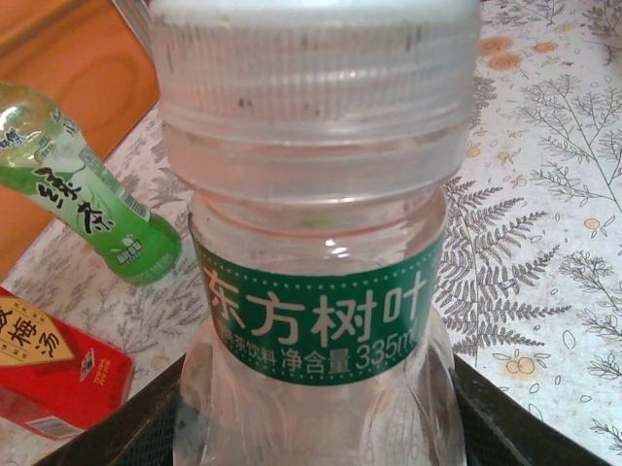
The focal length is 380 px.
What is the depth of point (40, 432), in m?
0.254
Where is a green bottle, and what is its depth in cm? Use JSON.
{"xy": [49, 162], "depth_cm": 26.2}
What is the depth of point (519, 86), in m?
0.348
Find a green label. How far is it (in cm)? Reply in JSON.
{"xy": [331, 329], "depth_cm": 7.2}
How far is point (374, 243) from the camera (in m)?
0.072
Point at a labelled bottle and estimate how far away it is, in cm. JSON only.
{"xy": [316, 116], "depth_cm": 6.5}
